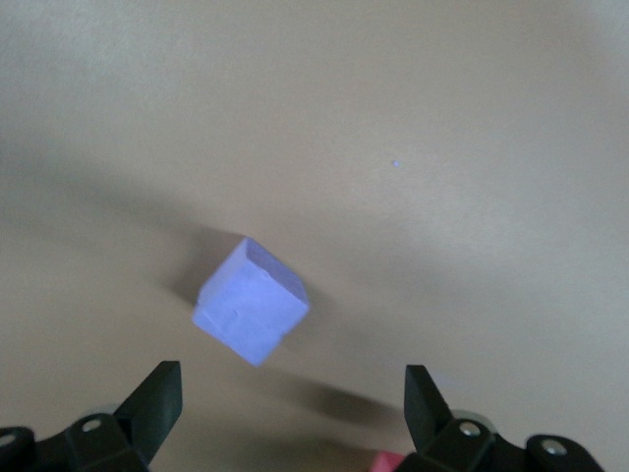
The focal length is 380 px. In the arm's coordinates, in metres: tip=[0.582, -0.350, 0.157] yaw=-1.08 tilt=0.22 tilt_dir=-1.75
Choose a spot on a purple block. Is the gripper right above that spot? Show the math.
Purple block: pixel (252, 302)
Spot straight below the gripper: (276, 297)
Gap right in the picture ~ -0.017 m
Gap up in the picture ~ -0.002 m
Picture right, in the arm's axes = (cos(yaw), sin(yaw)) = (cos(-1.08), sin(-1.08)) = (0.471, -0.882)
Picture up, in the arm's axes = (-sin(yaw), cos(yaw)) = (0.882, 0.471)
Move = gap right * picture right + gap up * picture up = -0.017 * (0.471, -0.882) + (-0.002) * (0.882, 0.471) = (-0.010, 0.014) m
New position = tip + move = (0.582, -0.350) + (-0.010, 0.014) = (0.572, -0.336) m
Length of the move = sqrt((-0.010)**2 + 0.014**2) = 0.017 m
Lined up (within 0.02 m)? 0.017 < 0.02, so yes
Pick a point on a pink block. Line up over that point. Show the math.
Pink block: pixel (385, 457)
Spot straight below the gripper: (276, 297)
Gap right in the picture ~ 0.103 m
Gap up in the picture ~ -0.199 m
Picture right, in the arm's axes = (cos(yaw), sin(yaw)) = (cos(-1.08), sin(-1.08)) = (0.471, -0.882)
Picture up, in the arm's axes = (-sin(yaw), cos(yaw)) = (0.882, 0.471)
Move = gap right * picture right + gap up * picture up = 0.103 * (0.471, -0.882) + (-0.199) * (0.882, 0.471) = (-0.127, -0.185) m
New position = tip + move = (0.582, -0.350) + (-0.127, -0.185) = (0.455, -0.535) m
Length of the move = sqrt((-0.127)**2 + (-0.185)**2) = 0.224 m
Lined up to begin with (within 0.02 m)? 0.224 >= 0.02, so no
